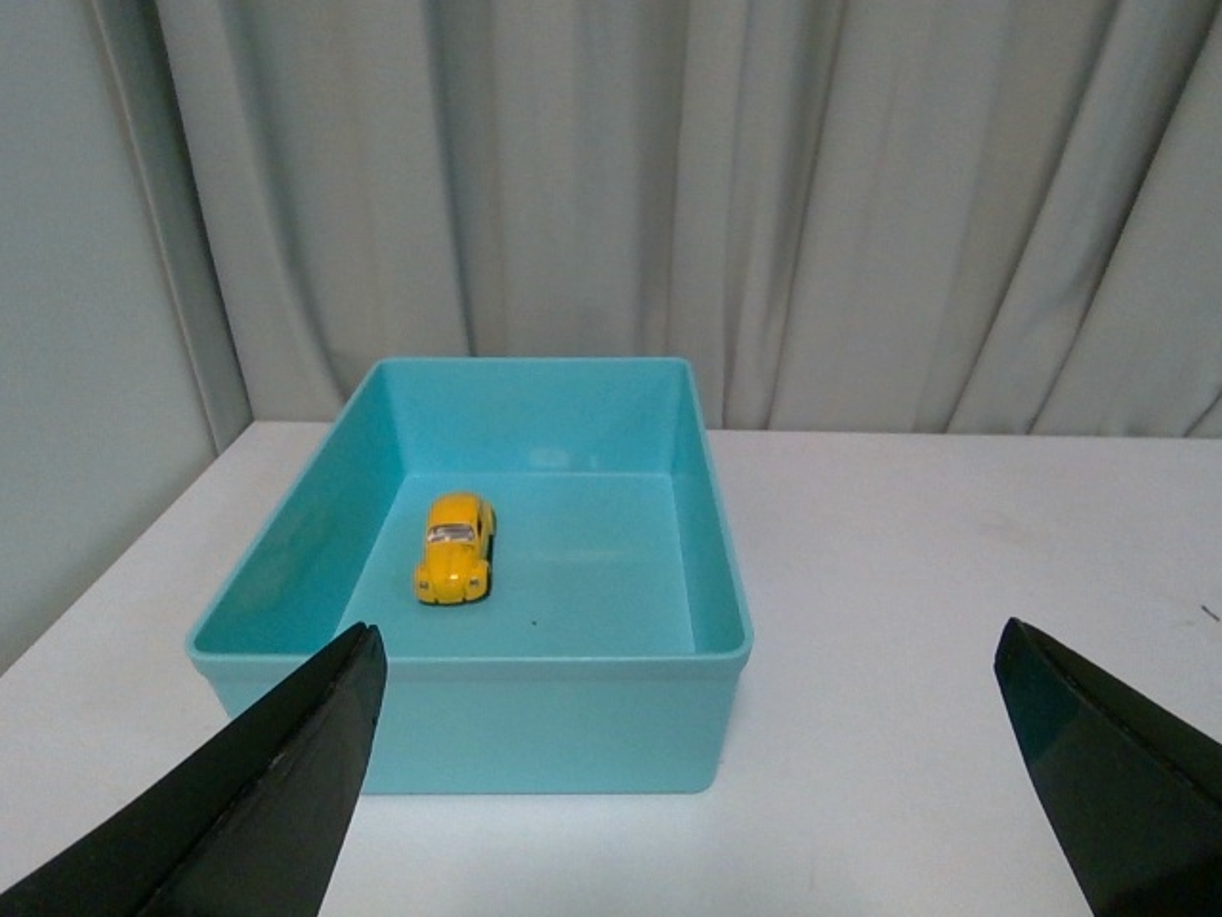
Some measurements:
<question>Would the small glossy yellow beetle toy go between two walls 3 centimeters apart? (Y/N)</question>
<answer>N</answer>
<question>Give me the range from the camera to the small glossy yellow beetle toy. In cm, please.</question>
<answer>47.5 centimeters</answer>
